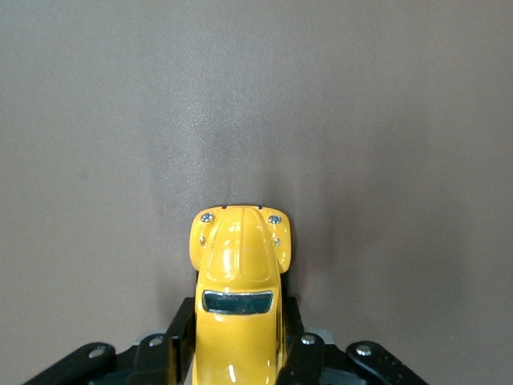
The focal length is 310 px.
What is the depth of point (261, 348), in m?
0.128
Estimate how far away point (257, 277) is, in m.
0.131
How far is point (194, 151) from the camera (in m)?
0.155
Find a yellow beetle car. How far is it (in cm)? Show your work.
Location: (239, 244)
Edges: (195, 295), (281, 295)
Apparent size = 281 - 195 = 86 px
True size ~ 3.7 cm
Depth = focal length * true size / apparent size = 310 * 3.7 / 86 = 13.3 cm
